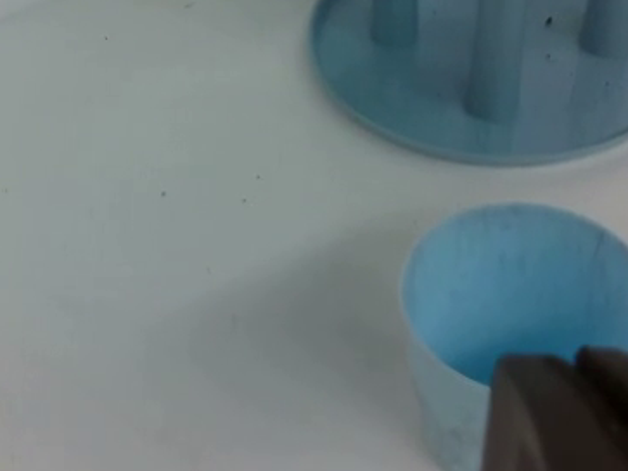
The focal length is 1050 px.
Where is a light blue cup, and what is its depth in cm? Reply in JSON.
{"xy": [509, 279], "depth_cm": 38.6}
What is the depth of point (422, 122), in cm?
52.5
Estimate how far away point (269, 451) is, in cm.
42.7
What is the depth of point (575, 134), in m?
0.504
